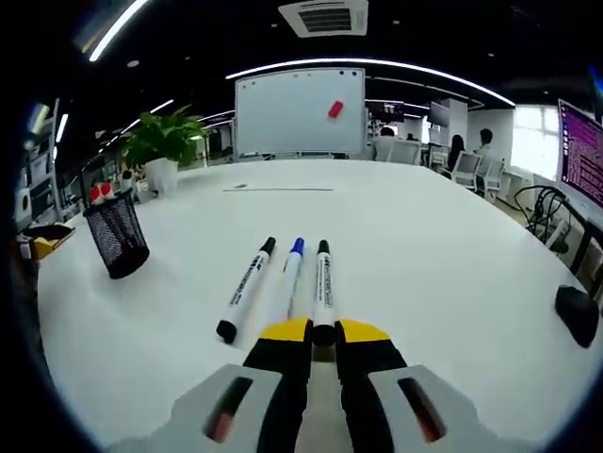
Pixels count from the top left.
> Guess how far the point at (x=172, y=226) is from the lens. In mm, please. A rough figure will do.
~303 millimeters.
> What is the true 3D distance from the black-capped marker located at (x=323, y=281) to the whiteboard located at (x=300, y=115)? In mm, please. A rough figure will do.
~1297 millimeters.
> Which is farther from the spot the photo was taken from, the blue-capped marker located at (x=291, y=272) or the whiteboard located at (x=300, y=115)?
The whiteboard.
